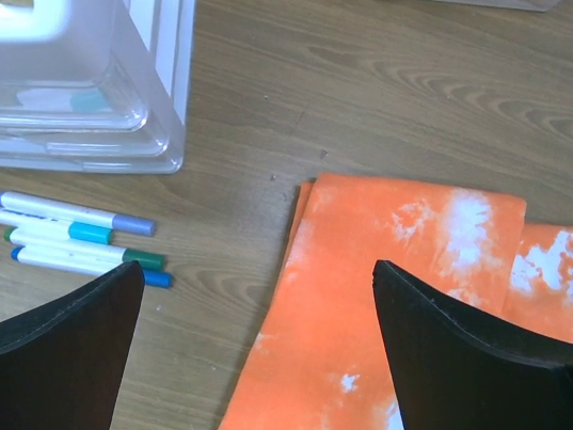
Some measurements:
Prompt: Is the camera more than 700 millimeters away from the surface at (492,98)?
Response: No

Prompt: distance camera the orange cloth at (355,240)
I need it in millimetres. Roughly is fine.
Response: Its depth is about 314 millimeters.

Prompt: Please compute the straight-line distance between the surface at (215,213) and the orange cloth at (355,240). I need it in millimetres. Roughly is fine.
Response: That's roughly 115 millimeters.

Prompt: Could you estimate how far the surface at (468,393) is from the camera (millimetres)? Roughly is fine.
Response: 77 millimeters from the camera.

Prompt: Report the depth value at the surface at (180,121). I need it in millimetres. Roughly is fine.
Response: I'd estimate 311 millimeters.

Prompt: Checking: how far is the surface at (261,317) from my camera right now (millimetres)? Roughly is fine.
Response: It's roughly 339 millimeters from the lens.

